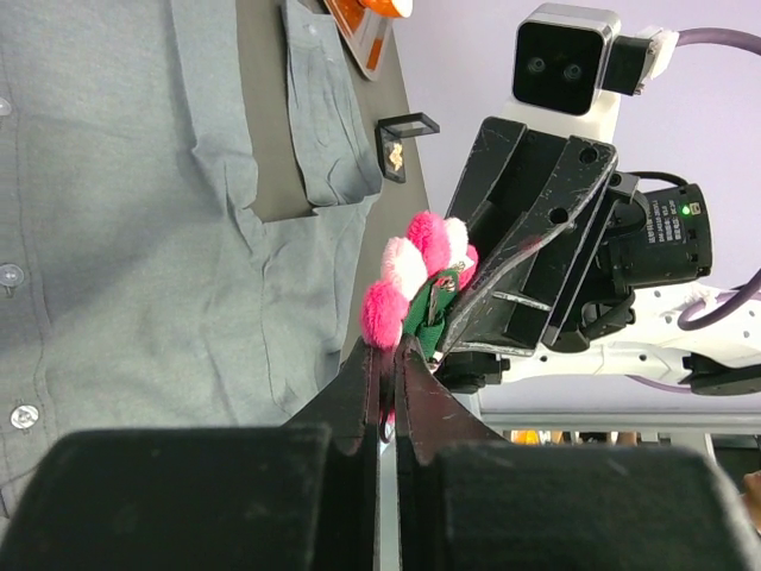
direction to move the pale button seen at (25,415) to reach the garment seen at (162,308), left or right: right
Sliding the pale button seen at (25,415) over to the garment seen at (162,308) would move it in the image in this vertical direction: up.
